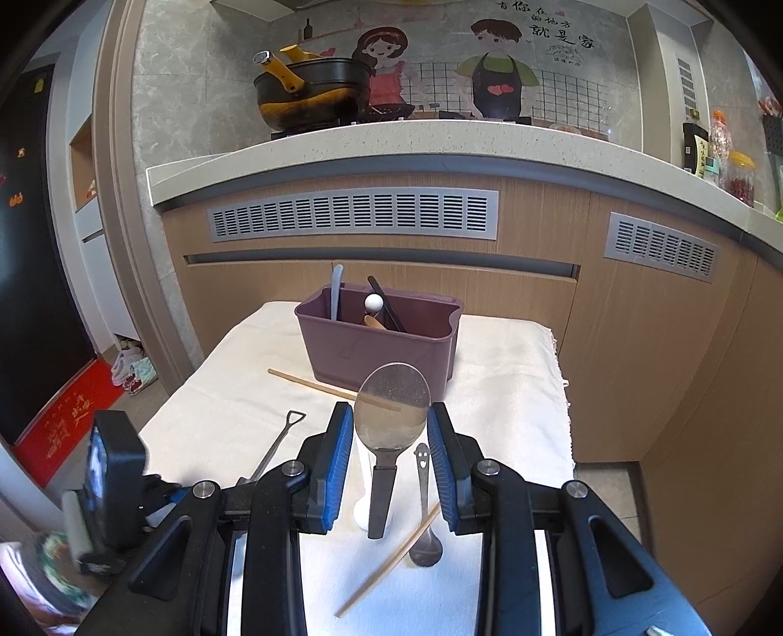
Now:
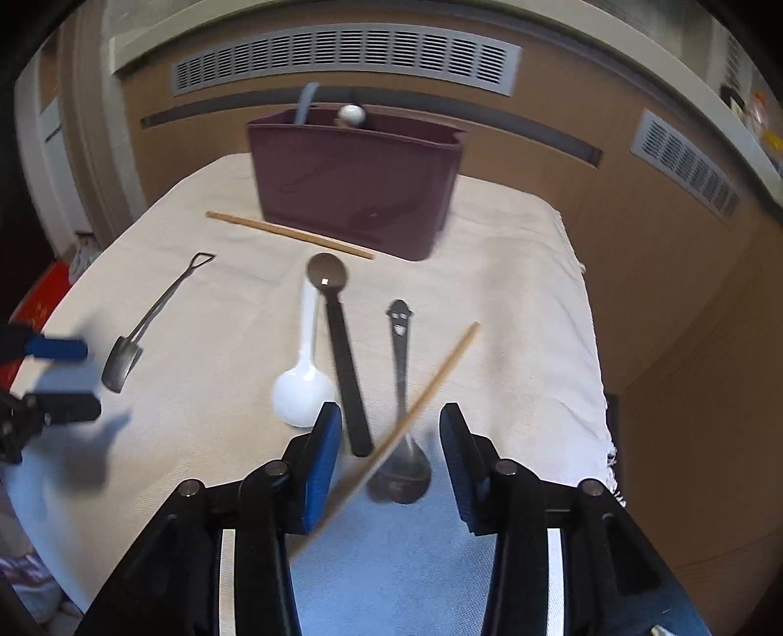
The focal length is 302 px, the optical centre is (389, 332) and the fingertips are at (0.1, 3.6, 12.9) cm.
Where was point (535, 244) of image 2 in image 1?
[522, 377]
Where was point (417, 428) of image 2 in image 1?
[434, 524]
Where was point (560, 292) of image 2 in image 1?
[541, 416]
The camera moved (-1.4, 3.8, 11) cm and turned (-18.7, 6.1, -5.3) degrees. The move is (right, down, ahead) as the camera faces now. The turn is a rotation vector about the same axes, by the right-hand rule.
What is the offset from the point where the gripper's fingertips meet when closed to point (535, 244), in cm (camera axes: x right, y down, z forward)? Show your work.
Match in image 1: (522, 377)
Lens distortion: too large to triangulate
Depth by eye ≈ 26.8 cm
Right of the camera ≈ 14.6 cm
Down from the camera ≈ -8.8 cm
Offset = (right, down, depth) − fingertips = (14.6, -8.8, 26.8) − (0.1, 3.6, 12.9) = (14.5, -12.4, 13.9) cm
Between the fingers? no
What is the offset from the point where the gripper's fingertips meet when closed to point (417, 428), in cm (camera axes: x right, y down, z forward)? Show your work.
Match in image 1: (434, 524)
Lens distortion: too large to triangulate
Depth by eye ≈ 15.8 cm
Right of the camera ≈ 1.5 cm
Down from the camera ≈ 5.2 cm
Offset = (right, down, depth) − fingertips = (1.5, 5.2, 15.8) − (0.1, 3.6, 12.9) = (1.4, 1.6, 2.9) cm
Between the fingers? no
